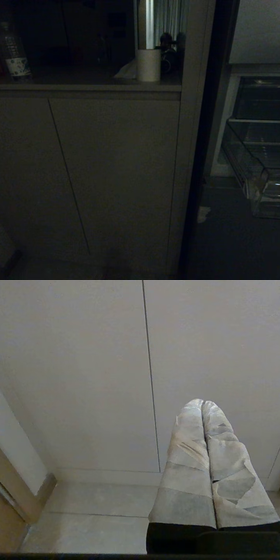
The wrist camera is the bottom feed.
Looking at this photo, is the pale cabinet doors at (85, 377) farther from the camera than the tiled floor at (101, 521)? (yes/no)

no

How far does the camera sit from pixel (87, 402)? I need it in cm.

97.4 cm or so.

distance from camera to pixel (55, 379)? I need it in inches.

The depth is 36.6 in.

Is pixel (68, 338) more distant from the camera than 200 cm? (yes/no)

no

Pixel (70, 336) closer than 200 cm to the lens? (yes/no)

yes

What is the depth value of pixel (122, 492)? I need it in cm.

It's 126.1 cm away.

